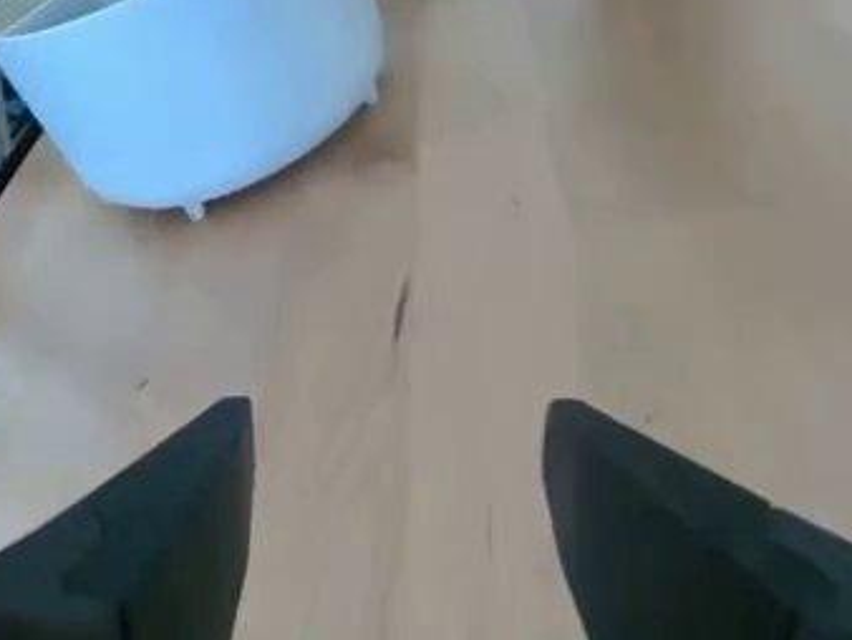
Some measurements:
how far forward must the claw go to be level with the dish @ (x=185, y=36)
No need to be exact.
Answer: ~19cm
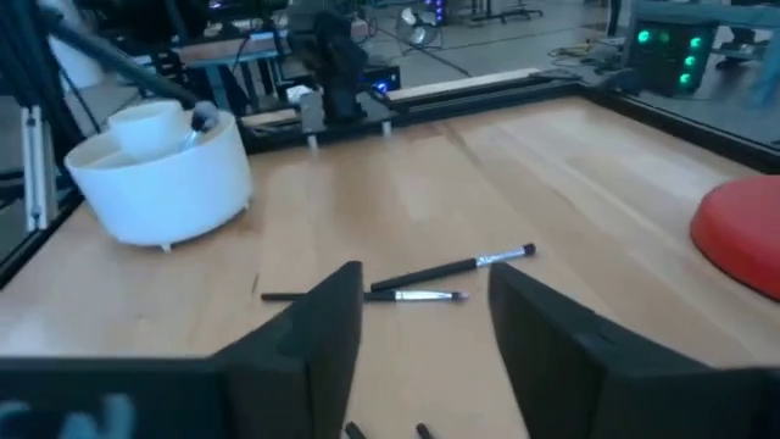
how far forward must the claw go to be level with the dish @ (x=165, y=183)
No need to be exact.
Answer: ~23cm
